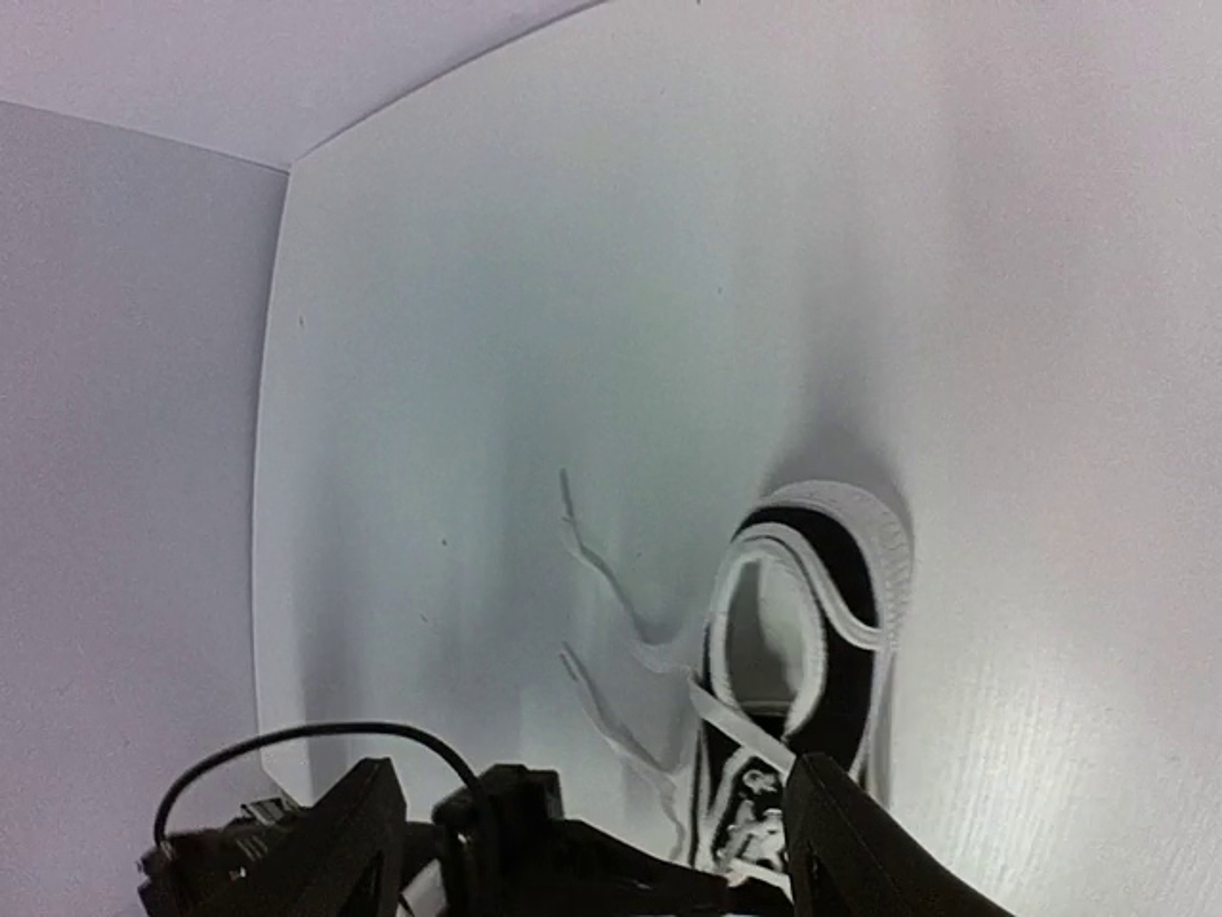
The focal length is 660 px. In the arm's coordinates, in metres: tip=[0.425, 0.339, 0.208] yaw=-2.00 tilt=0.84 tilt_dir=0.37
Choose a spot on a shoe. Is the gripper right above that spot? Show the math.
Shoe: pixel (808, 606)
Going straight down, the gripper lands at: (863, 632)
Gap right in the image: about -0.013 m
Gap up in the image: about 0.012 m
Image right, in the arm's axes = (cos(yaw), sin(yaw)) = (cos(-2.00), sin(-2.00)) = (-0.416, -0.909)
Image up, in the arm's axes = (-sin(yaw), cos(yaw)) = (0.909, -0.416)
Move = gap right * image right + gap up * image up = -0.013 * (-0.416, -0.909) + 0.012 * (0.909, -0.416) = (0.016, 0.007) m
New position = tip + move = (0.425, 0.339) + (0.016, 0.007) = (0.441, 0.346) m
Distance to move = sqrt(0.016^2 + 0.007^2) = 0.017 m
Lined up (within 0.02 m)? 0.017 < 0.02, so yes
